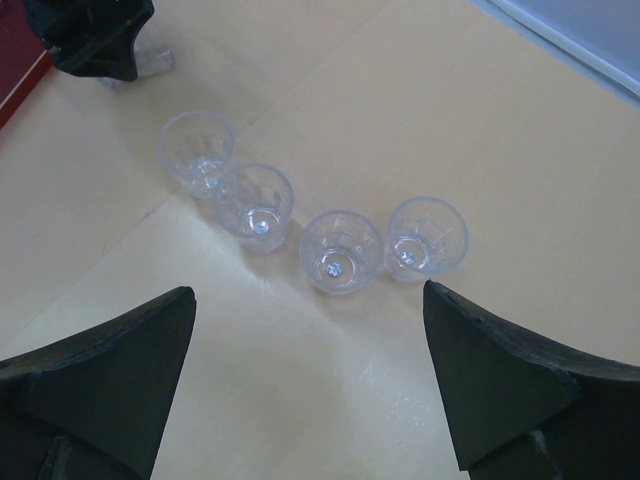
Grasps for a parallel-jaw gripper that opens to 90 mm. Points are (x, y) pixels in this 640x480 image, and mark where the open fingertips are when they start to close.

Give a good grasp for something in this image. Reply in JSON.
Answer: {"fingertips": [[271, 196], [302, 190]]}

